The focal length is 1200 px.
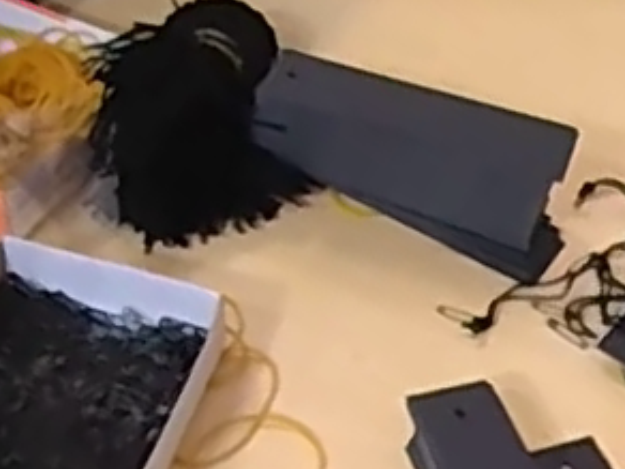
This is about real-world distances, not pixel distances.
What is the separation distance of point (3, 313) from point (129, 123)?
0.317 feet

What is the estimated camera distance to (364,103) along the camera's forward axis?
1.663 feet

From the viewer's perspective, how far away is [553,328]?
48.5 centimetres

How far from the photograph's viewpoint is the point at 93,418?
0.441 metres

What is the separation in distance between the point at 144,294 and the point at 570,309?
6.75 inches

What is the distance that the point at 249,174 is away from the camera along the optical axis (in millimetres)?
516

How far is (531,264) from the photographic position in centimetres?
50.7

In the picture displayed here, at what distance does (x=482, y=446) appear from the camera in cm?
43.1

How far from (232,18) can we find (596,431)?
0.252 m

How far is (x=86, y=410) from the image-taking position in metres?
0.444

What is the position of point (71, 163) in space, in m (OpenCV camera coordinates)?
(-0.103, -0.030, 0.515)

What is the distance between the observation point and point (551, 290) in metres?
0.499

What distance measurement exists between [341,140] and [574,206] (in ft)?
0.352

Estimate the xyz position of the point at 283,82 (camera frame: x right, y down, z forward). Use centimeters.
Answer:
(-1.2, -6.3, 50.6)

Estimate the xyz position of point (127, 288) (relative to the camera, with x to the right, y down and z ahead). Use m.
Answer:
(-0.073, 0.021, 0.471)

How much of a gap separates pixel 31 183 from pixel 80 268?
0.048 m

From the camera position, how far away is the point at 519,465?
43.2cm
